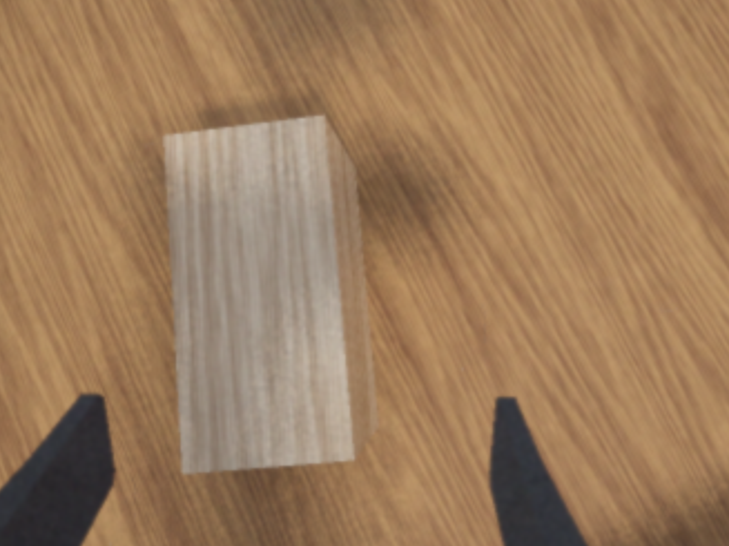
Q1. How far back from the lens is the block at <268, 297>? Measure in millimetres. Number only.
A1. 226

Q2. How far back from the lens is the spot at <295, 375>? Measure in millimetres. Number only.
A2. 223

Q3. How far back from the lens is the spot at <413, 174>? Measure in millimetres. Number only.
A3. 299

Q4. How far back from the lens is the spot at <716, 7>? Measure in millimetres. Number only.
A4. 288

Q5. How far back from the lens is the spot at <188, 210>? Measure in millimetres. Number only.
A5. 233

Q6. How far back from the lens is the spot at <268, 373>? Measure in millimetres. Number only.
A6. 224

